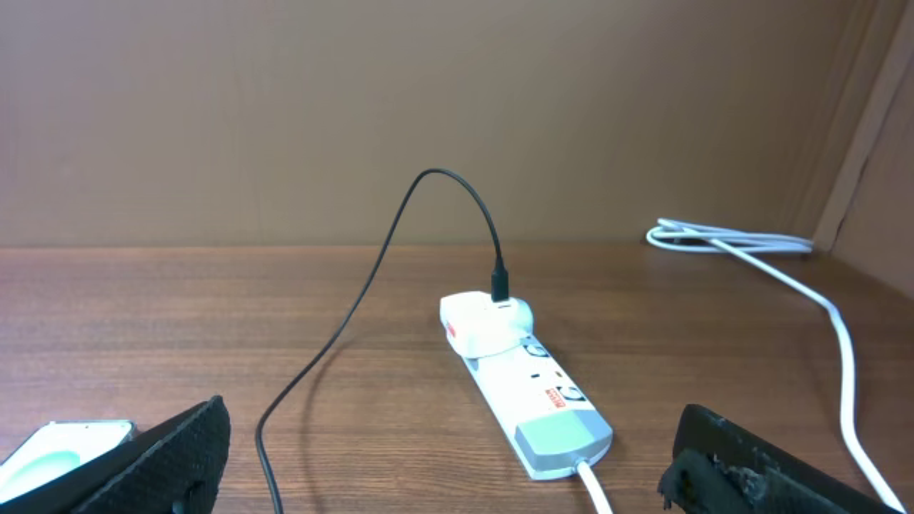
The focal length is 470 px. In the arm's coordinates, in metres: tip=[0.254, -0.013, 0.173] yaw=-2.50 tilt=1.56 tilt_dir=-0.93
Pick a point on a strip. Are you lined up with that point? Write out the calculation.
Strip: at (536, 397)
Going straight down, the gripper lands: below the image
Offset right in the image ≈ 0.061 m
Offset up in the image ≈ 0.183 m
Image right, in the arm's axes = (cos(yaw), sin(yaw)) = (cos(-2.50), sin(-2.50)) = (-0.801, -0.598)
Image up, in the arm's axes = (-sin(yaw), cos(yaw)) = (0.598, -0.801)
Move = offset right * image right + offset up * image up = 0.061 * (-0.801, -0.598) + 0.183 * (0.598, -0.801) = (0.061, -0.183) m
New position = tip + move = (0.254, -0.013) + (0.061, -0.183) = (0.315, -0.196) m
Length of the move = sqrt(0.061^2 + (-0.183)^2) = 0.193 m
Lined up (within 0.02 m)? 0.193 >= 0.02, so no
